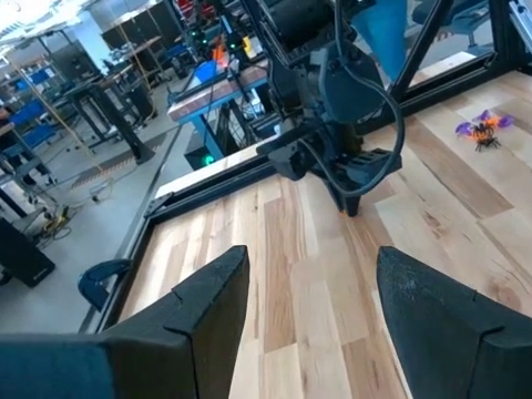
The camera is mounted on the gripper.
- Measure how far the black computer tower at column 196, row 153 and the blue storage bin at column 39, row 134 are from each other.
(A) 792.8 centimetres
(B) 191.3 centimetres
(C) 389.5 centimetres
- C
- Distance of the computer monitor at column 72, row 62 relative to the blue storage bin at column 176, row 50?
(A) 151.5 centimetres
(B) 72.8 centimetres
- A
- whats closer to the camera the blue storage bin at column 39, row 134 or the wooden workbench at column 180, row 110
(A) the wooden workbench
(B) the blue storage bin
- A
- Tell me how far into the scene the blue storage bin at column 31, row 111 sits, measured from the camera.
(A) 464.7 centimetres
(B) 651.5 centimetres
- A
